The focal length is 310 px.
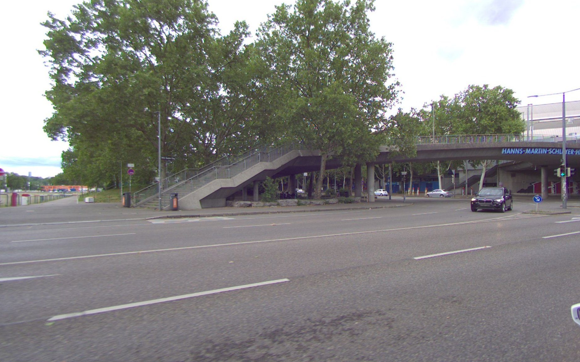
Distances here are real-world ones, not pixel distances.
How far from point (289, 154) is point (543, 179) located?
1848 inches

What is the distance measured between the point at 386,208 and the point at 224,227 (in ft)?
47.0

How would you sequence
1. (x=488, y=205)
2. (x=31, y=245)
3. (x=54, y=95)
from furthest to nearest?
(x=54, y=95)
(x=488, y=205)
(x=31, y=245)

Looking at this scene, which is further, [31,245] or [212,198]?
[212,198]

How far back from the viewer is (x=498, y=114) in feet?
179

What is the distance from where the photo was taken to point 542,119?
79881 millimetres

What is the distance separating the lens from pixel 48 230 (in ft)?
31.9

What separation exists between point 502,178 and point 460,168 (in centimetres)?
1253

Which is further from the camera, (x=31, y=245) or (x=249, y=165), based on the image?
(x=249, y=165)

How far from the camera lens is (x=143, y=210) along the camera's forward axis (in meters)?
17.0

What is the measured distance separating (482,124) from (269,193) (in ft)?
159

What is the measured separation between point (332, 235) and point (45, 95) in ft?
81.4

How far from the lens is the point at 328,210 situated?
759 inches

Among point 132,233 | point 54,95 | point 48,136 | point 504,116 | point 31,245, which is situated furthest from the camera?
point 504,116

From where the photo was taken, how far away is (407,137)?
2635cm

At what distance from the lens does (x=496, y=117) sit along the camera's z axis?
178 feet

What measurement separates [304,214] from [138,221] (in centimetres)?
782

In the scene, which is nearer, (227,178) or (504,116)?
(227,178)

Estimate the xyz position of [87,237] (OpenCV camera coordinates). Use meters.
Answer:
(-5.61, 1.50, 8.49)

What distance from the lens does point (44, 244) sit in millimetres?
7297

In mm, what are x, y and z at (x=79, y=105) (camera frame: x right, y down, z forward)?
(-13367, -4627, 19476)

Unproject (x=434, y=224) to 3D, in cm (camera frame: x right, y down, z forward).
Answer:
(543, 158, 1155)

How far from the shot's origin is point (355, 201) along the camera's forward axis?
2669 cm
